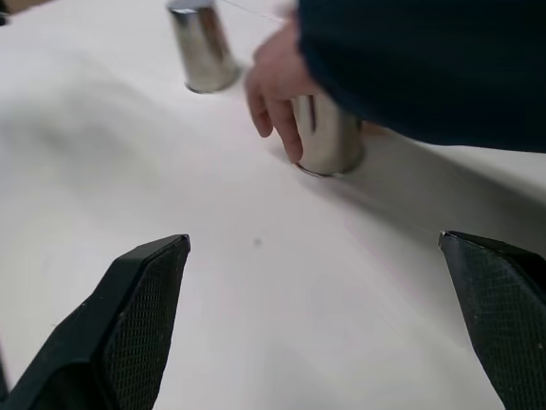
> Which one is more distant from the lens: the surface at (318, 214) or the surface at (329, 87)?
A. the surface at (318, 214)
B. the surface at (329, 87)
A
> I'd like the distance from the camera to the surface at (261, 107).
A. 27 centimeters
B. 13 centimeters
A
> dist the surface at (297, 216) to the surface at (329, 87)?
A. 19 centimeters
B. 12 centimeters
B
